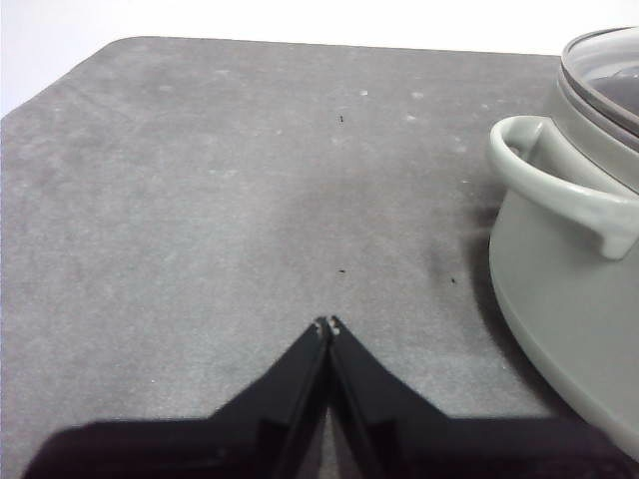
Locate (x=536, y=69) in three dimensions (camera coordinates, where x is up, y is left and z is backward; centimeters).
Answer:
(24.4, -29.8, -64.9)

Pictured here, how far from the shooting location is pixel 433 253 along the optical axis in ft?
1.044

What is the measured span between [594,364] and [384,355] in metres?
0.101

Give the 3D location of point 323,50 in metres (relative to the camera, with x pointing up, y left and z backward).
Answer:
(0.286, 0.005, -0.686)

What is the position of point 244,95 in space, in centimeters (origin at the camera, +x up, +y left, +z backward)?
(17.1, 9.8, -53.6)

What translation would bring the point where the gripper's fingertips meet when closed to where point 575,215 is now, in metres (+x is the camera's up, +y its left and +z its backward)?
(0.036, -0.087, -0.027)

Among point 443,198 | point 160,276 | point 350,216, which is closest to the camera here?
point 160,276

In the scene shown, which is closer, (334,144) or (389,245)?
(389,245)

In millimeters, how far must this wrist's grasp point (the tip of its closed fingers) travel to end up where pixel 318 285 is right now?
157

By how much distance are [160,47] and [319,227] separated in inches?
19.57

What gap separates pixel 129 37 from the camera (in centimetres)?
71.1

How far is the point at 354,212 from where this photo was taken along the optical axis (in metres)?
0.356

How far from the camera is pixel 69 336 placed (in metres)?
0.251

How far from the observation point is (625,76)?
25.7 centimetres

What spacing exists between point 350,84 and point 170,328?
42.1 cm

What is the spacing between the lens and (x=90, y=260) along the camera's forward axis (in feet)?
0.984

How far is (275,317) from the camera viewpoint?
0.267m

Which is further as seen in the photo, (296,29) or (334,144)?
(296,29)

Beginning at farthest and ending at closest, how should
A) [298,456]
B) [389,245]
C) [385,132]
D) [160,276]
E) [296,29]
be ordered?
[296,29] → [385,132] → [389,245] → [160,276] → [298,456]

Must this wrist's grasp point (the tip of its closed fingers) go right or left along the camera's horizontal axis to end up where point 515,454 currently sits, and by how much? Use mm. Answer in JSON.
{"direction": "right", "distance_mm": 22}

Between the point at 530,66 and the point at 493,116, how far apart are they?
0.688 ft

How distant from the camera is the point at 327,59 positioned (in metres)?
0.655

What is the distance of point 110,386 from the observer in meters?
0.228

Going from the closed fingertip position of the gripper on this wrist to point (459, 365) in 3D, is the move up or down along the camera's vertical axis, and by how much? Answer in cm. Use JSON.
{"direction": "down", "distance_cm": 4.1}

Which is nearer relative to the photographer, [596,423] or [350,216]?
[596,423]

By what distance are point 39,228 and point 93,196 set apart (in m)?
0.048

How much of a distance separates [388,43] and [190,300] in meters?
0.594
